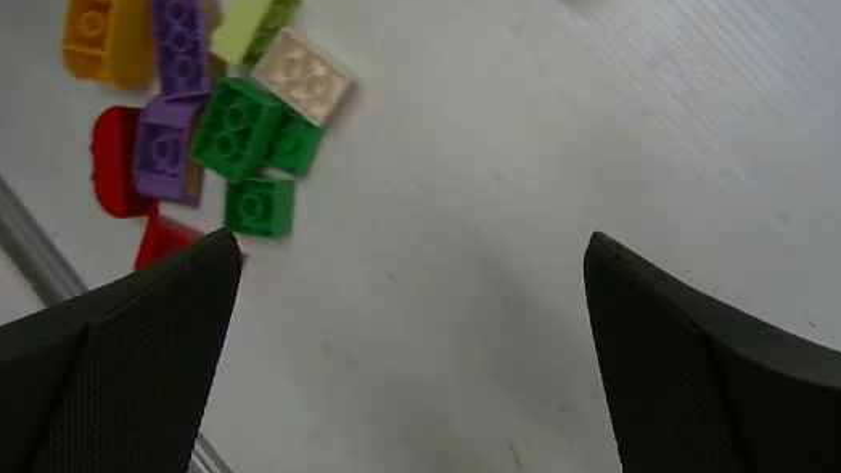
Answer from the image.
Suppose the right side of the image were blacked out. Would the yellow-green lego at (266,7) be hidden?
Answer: no
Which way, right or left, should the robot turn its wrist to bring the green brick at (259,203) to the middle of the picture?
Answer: left
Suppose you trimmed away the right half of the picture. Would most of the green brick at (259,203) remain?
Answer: yes
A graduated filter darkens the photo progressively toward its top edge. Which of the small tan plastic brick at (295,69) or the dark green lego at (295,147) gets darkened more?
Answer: the small tan plastic brick
